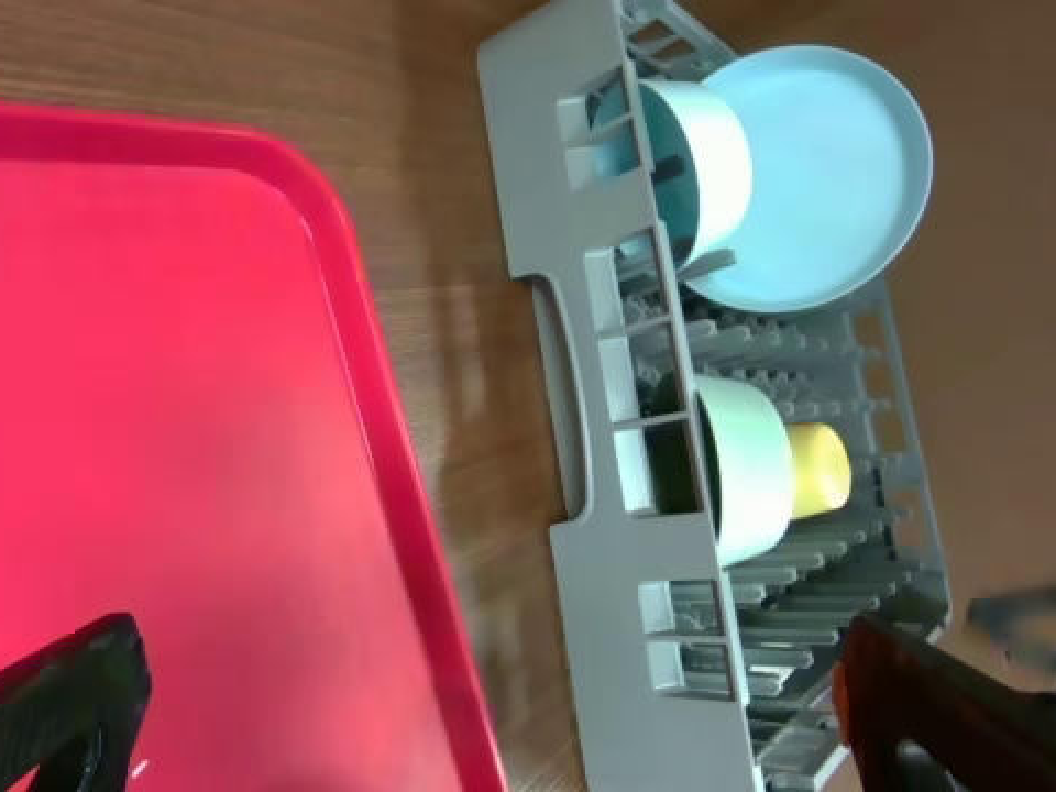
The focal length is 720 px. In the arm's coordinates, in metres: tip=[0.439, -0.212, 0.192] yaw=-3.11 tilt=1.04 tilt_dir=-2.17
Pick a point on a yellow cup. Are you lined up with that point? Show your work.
Yellow cup: at (817, 460)
Going straight down, the gripper lands at: (53, 629)
Gap right in the picture ≈ 0.396 m
Gap up in the picture ≈ 0.109 m
Picture right, in the arm's axes = (cos(yaw), sin(yaw)) = (cos(-3.11), sin(-3.11)) = (-1.000, -0.032)
Picture up, in the arm's axes = (-sin(yaw), cos(yaw)) = (0.032, -1.000)
Move = gap right × picture right + gap up × picture up = 0.396 × (-1.000, -0.032) + 0.109 × (0.032, -1.000) = (-0.393, -0.122) m
Target = tip + move = (0.439, -0.212) + (-0.393, -0.122) = (0.046, -0.334) m
Length of the move = √((-0.393)² + (-0.122)²) = 0.412 m
Lined up (within 0.02 m)? 0.412 ≥ 0.02, so no
